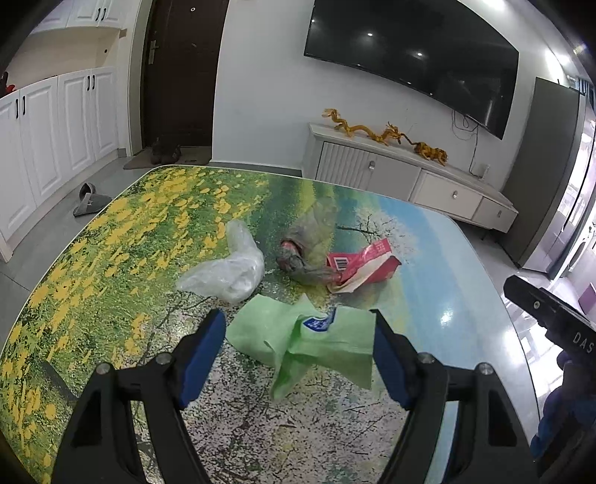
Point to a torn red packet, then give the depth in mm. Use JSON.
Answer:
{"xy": [361, 264], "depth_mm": 190}

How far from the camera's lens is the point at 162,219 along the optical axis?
23.8 centimetres

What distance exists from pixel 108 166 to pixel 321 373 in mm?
2234

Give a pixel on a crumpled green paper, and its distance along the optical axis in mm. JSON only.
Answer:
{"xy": [309, 343], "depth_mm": 112}

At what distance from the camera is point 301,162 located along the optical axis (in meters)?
1.373

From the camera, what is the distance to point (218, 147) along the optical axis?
130.5 centimetres

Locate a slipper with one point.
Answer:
(89, 199)

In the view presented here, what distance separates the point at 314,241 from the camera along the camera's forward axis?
22.0 centimetres

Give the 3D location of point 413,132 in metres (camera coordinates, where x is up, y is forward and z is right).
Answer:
(0.767, 1.194, 0.766)

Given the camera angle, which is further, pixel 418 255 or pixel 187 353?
pixel 418 255

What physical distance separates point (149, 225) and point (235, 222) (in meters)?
0.114

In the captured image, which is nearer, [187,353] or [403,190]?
[187,353]

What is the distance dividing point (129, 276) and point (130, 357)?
8.1 centimetres

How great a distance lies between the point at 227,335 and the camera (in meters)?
0.146

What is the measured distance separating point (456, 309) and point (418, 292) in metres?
0.053

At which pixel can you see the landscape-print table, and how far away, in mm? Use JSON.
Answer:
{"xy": [112, 268], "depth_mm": 171}

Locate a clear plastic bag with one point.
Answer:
(227, 272)

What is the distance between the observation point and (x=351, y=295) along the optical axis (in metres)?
0.197

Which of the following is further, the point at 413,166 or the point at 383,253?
the point at 413,166

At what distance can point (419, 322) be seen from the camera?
0.182 metres

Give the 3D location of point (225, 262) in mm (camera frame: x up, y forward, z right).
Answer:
(-8, 157, -49)

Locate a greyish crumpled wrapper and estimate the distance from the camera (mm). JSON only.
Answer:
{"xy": [302, 253], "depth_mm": 207}

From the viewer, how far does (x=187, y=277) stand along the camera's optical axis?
0.141 metres
